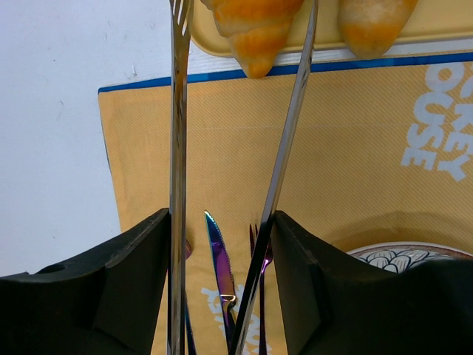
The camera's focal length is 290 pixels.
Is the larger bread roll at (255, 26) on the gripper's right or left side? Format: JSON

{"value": "right"}

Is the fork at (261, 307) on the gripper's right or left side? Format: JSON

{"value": "right"}

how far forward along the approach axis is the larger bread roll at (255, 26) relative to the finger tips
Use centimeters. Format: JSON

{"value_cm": 12.4}

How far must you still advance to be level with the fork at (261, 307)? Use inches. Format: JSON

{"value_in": 0.6}

